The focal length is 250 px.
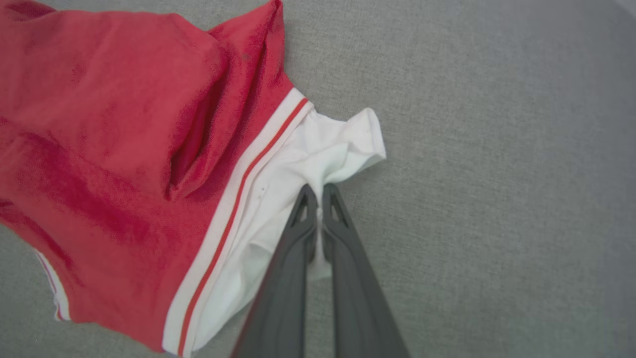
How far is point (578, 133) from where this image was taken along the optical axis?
0.173m

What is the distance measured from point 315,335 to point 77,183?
6.71 inches

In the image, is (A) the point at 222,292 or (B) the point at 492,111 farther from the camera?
(B) the point at 492,111

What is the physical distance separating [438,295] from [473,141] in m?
0.106

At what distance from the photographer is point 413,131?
0.168m

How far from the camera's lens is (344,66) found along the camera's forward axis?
0.591 feet

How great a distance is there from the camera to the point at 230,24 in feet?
0.549

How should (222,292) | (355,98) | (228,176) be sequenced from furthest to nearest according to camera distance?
(355,98)
(228,176)
(222,292)

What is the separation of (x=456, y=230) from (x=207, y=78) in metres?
0.175

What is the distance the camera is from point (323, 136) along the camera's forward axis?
15.4cm

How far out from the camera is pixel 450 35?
19.5 cm

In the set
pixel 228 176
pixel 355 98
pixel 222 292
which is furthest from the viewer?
pixel 355 98

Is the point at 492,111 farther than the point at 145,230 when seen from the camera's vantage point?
Yes

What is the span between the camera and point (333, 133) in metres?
0.154

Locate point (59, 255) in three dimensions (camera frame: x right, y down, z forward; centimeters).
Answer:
(-15.7, 4.8, 13.9)

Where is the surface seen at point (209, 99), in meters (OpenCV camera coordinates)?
(-0.064, -0.047, 0.144)

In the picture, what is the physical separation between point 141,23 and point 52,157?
0.338 feet

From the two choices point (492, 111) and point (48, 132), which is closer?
point (48, 132)

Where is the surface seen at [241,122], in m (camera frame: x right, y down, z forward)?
(-0.049, -0.036, 0.159)

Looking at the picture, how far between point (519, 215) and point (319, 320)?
14.4 centimetres

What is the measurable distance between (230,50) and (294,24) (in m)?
0.066

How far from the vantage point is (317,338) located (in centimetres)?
13.6

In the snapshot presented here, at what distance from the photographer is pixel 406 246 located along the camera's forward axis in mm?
148
